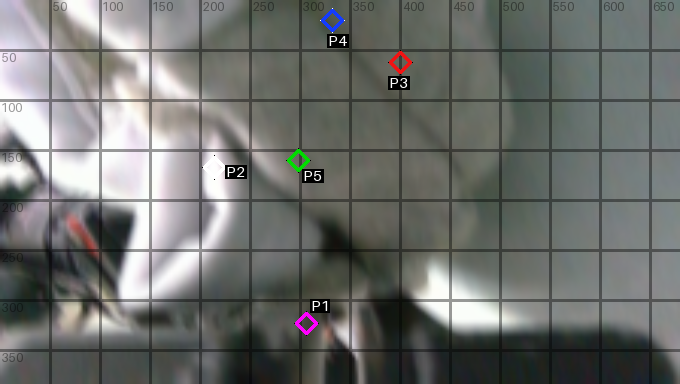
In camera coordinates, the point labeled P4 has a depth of 64 millimeters.
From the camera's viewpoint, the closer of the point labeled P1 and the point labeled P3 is the point labeled P3.
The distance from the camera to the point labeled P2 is 73 millimeters.
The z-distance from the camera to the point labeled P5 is 73 millimeters.
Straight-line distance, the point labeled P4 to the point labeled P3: 12 millimeters.
